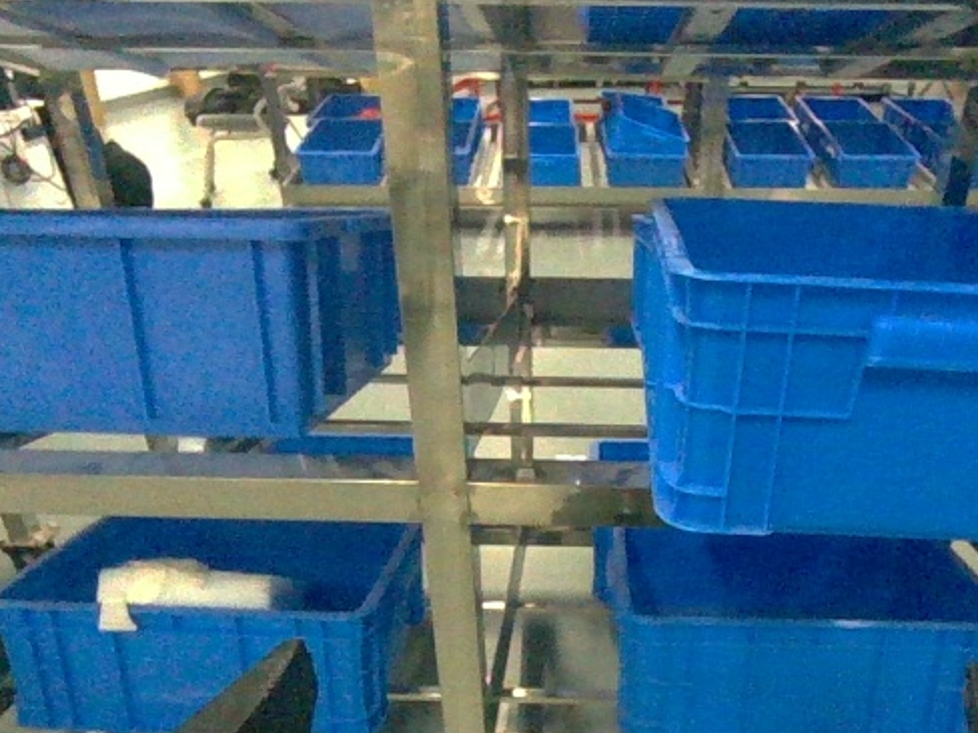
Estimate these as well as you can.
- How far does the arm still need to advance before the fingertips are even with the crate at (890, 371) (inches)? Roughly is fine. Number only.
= 13
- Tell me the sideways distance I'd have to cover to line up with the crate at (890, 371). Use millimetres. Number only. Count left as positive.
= -163
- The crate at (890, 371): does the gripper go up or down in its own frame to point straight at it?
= down
